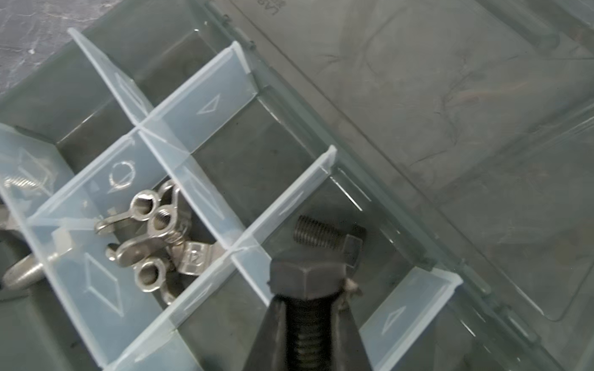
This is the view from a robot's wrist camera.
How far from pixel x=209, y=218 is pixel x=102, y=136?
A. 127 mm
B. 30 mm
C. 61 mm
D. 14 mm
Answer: A
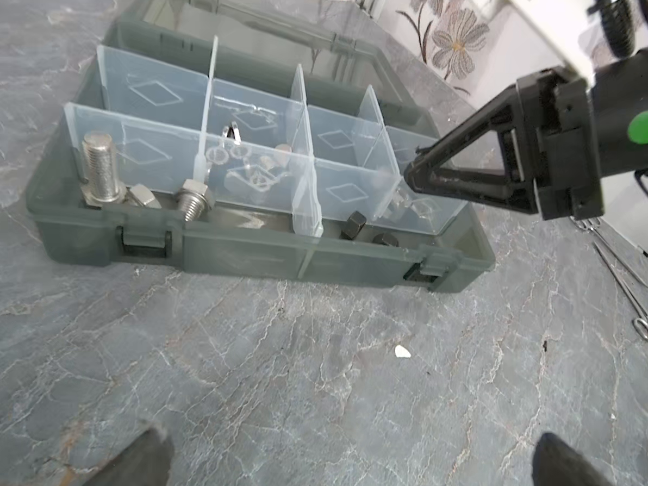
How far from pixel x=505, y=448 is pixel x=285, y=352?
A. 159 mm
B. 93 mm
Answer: A
